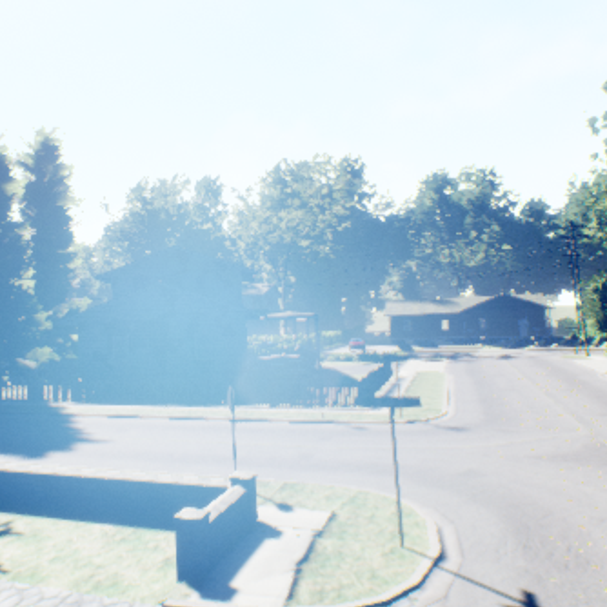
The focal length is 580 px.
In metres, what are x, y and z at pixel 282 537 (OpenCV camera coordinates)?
(-0.49, 4.17, 11.13)

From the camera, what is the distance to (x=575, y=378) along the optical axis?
38378mm

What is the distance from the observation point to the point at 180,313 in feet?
114

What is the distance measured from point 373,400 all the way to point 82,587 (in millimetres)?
5667

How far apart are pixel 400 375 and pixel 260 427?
20692 millimetres

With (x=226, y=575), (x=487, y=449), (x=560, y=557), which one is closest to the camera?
(x=226, y=575)

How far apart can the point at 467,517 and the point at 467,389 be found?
21.9 m

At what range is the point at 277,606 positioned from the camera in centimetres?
851

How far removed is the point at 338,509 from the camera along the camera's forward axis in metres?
12.7

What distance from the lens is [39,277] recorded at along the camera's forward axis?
5667cm

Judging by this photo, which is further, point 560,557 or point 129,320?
point 129,320

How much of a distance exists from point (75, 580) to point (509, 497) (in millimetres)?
9282

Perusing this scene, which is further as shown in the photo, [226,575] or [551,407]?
[551,407]

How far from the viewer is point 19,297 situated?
31.7 meters

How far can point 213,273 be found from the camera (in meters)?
45.0

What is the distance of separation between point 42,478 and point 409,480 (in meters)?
8.73

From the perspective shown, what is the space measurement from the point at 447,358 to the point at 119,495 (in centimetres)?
4744

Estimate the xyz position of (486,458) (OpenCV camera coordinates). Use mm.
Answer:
(4815, 4155, 17648)

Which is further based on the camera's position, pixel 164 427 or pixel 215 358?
pixel 215 358

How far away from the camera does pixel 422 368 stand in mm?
47745

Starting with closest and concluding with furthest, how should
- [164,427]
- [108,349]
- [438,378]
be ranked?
[164,427] < [108,349] < [438,378]

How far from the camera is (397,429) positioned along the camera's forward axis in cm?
2210

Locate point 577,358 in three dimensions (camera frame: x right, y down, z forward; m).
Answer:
(21.80, 4.15, 52.97)
